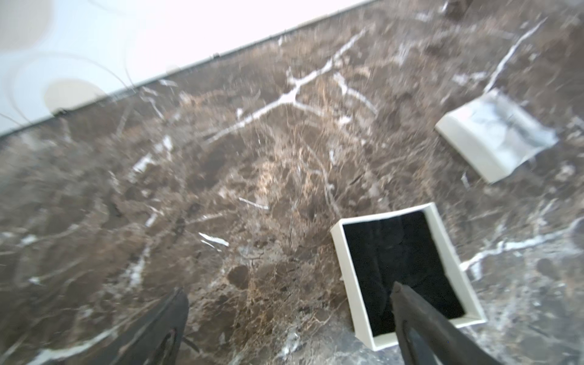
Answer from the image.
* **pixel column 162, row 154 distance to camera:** 0.20 metres
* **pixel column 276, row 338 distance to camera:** 0.14 metres
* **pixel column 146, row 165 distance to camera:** 0.19 metres
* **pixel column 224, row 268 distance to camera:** 0.16 metres
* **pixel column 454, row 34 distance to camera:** 0.29 metres
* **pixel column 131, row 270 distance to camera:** 0.16 metres
